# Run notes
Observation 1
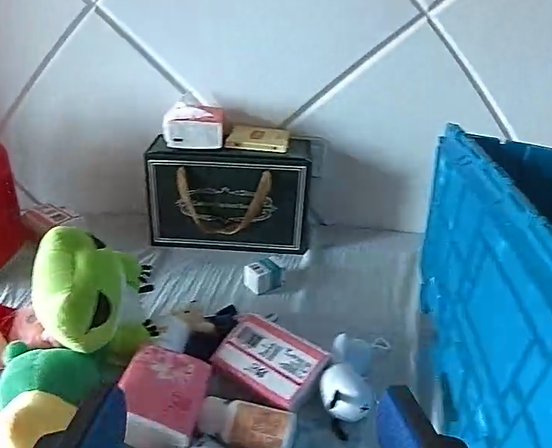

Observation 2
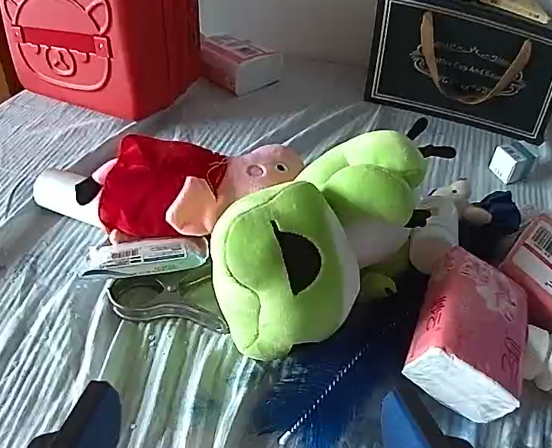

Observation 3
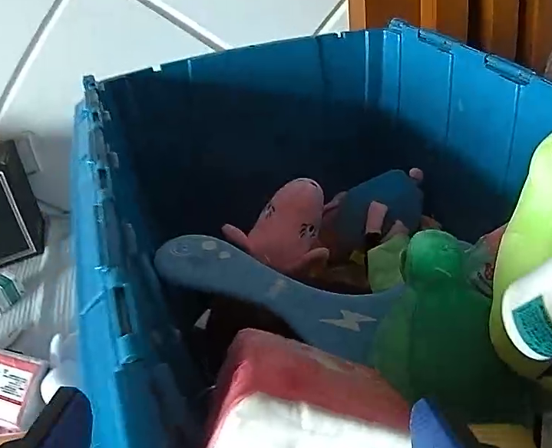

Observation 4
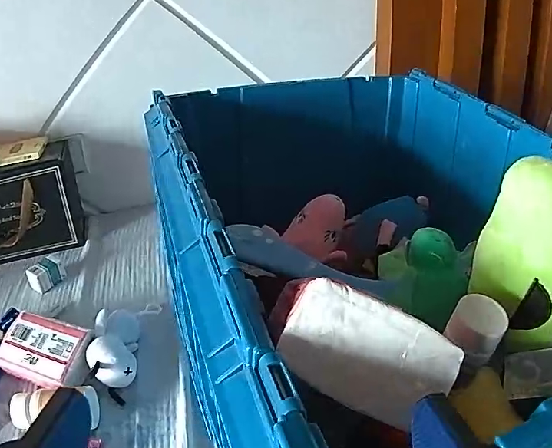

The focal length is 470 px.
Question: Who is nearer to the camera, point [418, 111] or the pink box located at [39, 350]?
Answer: pink box located at [39, 350]

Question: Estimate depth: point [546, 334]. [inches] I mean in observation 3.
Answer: 5.5

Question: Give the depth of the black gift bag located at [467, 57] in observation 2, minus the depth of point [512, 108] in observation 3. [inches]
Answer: 6.3

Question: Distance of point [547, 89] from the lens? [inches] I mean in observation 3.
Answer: 14.4

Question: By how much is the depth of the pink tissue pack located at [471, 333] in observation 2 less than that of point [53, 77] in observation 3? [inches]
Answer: 15.9

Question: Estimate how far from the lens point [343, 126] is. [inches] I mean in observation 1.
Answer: 33.9

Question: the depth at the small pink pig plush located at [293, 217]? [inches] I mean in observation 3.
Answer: 17.9

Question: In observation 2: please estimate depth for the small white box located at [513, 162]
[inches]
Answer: 21.0

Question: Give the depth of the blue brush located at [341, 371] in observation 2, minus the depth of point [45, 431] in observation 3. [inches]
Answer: 9.9

